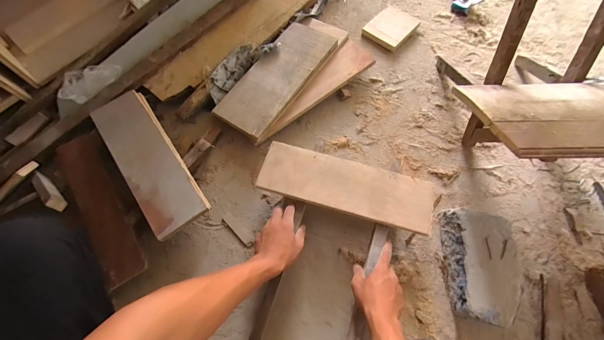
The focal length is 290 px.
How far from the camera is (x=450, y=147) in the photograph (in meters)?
0.70

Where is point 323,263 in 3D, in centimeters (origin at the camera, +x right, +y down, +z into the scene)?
(4.5, 19.9, 61.3)

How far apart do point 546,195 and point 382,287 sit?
1.553 ft

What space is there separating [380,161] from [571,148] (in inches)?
13.46

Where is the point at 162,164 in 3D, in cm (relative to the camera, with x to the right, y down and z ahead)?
(-29.3, -1.1, 60.3)

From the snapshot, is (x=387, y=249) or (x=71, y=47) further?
(x=71, y=47)

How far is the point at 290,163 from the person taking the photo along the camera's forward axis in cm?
60.2

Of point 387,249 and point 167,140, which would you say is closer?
point 387,249

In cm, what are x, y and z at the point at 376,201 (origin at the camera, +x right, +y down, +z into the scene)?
(14.9, 6.2, 57.4)

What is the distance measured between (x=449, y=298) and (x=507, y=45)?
1.649 ft

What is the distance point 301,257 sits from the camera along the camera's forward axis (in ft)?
2.01

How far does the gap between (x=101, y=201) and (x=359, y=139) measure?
59.8 centimetres

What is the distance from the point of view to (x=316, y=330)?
1.862 ft

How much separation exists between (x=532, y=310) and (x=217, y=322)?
24.01 inches

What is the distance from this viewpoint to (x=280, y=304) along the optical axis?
0.58 meters

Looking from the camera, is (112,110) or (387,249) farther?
(112,110)

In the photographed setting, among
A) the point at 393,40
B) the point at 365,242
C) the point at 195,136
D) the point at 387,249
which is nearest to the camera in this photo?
the point at 387,249

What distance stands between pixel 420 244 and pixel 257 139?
0.43m

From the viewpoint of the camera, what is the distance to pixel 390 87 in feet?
2.49

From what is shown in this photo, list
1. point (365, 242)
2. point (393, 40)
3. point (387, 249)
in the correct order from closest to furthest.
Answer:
point (387, 249) → point (365, 242) → point (393, 40)

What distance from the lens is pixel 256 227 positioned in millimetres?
637

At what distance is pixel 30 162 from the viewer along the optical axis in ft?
2.07

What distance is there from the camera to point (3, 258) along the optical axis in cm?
23.4
